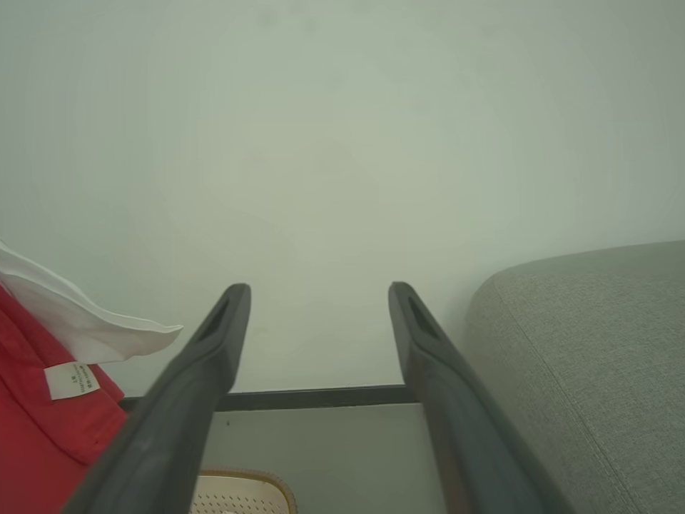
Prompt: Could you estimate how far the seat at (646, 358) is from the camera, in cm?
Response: 27.1 cm

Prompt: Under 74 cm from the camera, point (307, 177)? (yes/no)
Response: yes

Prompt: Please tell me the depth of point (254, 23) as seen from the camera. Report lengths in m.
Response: 0.472 m

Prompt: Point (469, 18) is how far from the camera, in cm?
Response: 44.4 cm

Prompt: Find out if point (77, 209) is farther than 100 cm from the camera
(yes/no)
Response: no

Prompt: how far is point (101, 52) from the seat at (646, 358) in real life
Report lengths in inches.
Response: 29.2 in

